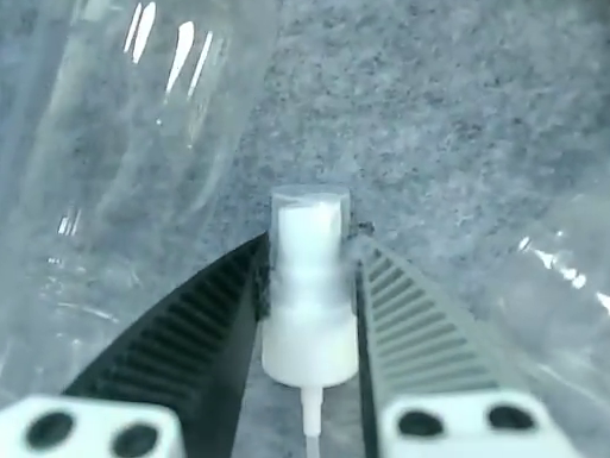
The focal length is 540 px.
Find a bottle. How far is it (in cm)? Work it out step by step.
Location: (156, 33)
Edge pixels: (15, 121), (220, 178)
Size in pixels = sqrt((220 - 15)^2 + (178 - 121)^2) = 213 px
Physical size ≈ 5.6 cm
Depth = focal length * physical size / size in pixels = 540 * 5.6 / 213 = 14.2 cm
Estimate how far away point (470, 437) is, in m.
0.07
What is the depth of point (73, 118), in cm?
14.1
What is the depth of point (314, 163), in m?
0.14
